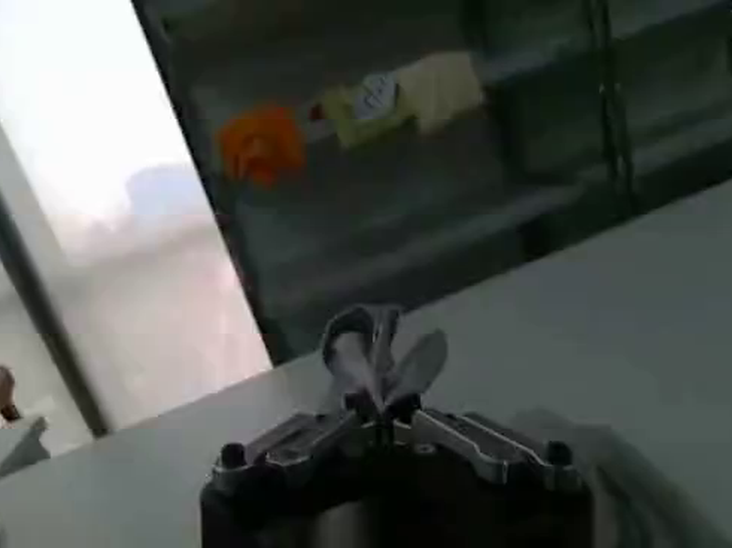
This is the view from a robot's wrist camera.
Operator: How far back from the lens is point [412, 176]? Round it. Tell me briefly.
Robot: In camera coordinates, point [412, 176] has a depth of 5 ft.
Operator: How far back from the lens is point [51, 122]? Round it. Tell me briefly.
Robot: In camera coordinates, point [51, 122] has a depth of 5 ft.
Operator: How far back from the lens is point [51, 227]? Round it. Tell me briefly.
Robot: In camera coordinates, point [51, 227] has a depth of 5 ft.
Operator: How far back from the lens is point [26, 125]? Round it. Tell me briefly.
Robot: In camera coordinates, point [26, 125] has a depth of 5 ft.
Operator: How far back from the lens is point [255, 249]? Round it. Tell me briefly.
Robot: In camera coordinates, point [255, 249] has a depth of 5 ft.
